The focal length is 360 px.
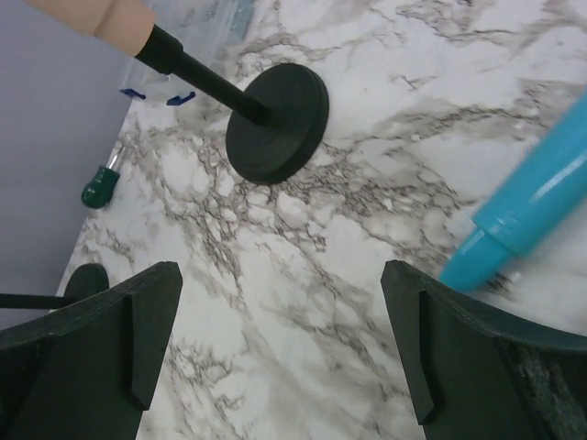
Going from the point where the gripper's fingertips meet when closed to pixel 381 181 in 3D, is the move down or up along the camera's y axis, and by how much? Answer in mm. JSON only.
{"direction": "up", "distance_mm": 47}

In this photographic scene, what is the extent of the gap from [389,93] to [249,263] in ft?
0.573

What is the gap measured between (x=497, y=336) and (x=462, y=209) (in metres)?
0.154

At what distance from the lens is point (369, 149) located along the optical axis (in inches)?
10.16

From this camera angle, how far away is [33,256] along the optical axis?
554 millimetres

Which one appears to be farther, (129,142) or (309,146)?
(129,142)

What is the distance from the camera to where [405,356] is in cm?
12.1

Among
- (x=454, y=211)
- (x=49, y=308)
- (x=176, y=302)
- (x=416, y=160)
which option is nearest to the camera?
(x=176, y=302)

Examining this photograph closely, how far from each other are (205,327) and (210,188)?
0.136 m

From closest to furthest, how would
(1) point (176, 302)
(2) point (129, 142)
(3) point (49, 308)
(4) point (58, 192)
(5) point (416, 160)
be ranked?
(1) point (176, 302) → (5) point (416, 160) → (3) point (49, 308) → (2) point (129, 142) → (4) point (58, 192)

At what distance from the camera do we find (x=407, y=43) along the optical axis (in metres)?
0.257

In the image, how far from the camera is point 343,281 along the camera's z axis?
248 millimetres

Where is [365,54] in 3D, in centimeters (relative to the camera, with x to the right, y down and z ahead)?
(5.4, -13.0, 27.9)

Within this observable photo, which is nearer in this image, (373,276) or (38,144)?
(373,276)

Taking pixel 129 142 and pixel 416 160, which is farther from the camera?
pixel 129 142

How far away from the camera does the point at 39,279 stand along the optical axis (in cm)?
57.1

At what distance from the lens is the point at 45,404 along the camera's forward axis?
69 millimetres

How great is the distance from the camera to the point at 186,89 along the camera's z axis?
0.381 m

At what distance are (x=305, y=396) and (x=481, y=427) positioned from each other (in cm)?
19.1

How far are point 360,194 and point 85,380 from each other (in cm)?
20.4

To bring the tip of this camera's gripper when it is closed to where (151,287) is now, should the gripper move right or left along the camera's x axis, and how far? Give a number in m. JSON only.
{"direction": "left", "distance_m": 0.042}

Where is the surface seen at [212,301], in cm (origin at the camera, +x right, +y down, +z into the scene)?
(-7.6, 7.2, 32.8)

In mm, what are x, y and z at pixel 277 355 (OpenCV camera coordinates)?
(-14, 100, 270)

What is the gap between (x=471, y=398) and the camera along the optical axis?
0.075 m

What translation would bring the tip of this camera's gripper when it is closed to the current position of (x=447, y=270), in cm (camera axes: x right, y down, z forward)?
(8.5, 0.6, 3.8)

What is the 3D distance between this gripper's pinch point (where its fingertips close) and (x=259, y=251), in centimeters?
15.8

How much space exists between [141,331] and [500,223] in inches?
6.21
